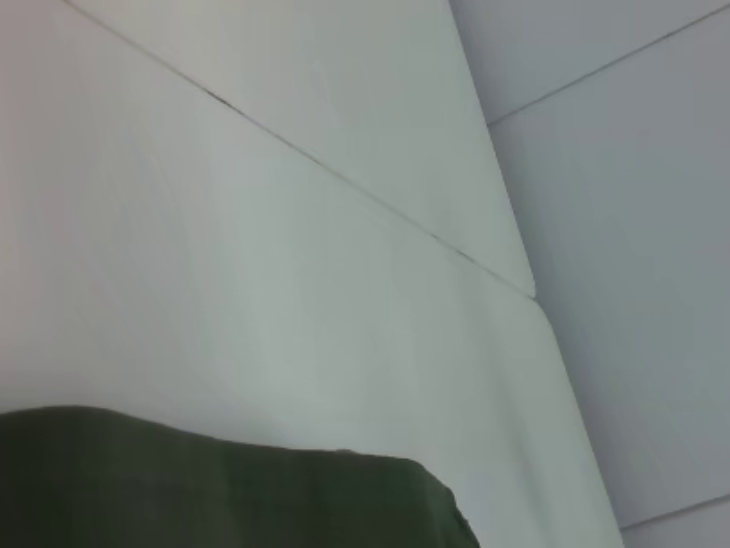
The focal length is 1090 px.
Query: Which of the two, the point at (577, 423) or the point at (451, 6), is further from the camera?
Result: point at (451, 6)
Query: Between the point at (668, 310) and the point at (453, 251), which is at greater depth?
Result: point at (668, 310)
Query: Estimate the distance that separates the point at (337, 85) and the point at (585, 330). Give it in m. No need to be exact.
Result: 0.36
